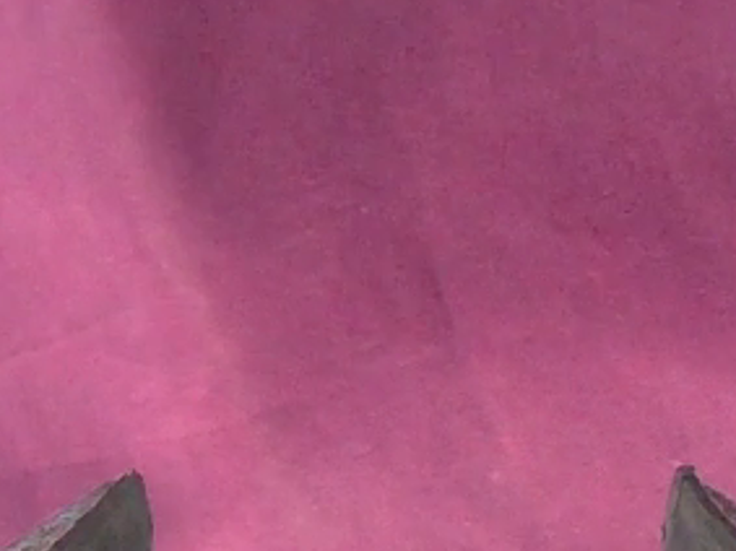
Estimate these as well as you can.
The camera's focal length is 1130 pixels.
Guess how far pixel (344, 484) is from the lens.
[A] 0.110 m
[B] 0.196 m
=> [B] 0.196 m
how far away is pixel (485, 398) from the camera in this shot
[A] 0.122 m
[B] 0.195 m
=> [B] 0.195 m
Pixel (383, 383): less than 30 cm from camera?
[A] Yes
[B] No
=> [A] Yes
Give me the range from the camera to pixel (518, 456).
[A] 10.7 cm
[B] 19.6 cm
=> [B] 19.6 cm
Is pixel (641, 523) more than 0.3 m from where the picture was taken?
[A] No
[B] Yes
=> [A] No
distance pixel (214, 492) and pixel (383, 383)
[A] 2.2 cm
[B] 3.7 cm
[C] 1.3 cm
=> [B] 3.7 cm
